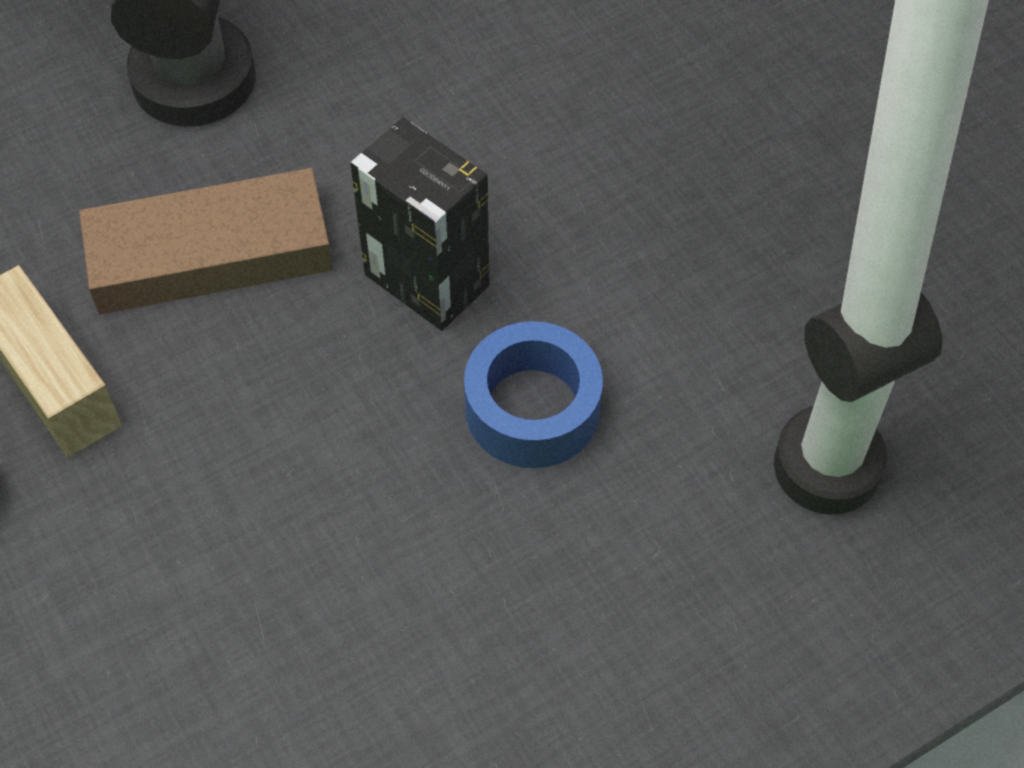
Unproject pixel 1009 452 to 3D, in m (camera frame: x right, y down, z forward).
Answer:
(0.412, 0.057, 1.353)

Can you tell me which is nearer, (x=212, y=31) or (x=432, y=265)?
(x=432, y=265)

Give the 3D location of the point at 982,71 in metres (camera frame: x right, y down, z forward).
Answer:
(0.451, -0.300, 1.567)

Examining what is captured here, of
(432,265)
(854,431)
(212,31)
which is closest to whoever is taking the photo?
(854,431)

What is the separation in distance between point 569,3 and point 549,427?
51.0 cm

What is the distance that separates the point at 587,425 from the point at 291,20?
1.806 feet

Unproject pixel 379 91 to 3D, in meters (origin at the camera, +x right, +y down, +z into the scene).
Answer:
(-0.126, -0.278, 1.552)

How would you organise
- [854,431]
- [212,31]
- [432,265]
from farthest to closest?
1. [212,31]
2. [432,265]
3. [854,431]

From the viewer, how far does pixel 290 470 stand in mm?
1342

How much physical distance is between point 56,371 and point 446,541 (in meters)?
0.341

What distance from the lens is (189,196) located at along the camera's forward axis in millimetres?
1435

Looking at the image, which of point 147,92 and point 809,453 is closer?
point 809,453

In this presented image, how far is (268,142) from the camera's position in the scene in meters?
1.520

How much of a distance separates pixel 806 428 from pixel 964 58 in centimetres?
45.1

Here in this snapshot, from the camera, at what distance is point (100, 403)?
1319mm

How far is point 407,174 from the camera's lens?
4.267ft

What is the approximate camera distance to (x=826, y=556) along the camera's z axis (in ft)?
4.278

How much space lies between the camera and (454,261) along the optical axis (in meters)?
1.348

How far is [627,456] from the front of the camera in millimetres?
1350

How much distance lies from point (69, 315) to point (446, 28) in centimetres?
46.4

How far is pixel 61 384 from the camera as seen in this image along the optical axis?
1303mm

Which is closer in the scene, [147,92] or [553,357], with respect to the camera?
[553,357]

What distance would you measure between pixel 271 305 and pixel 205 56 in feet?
0.818
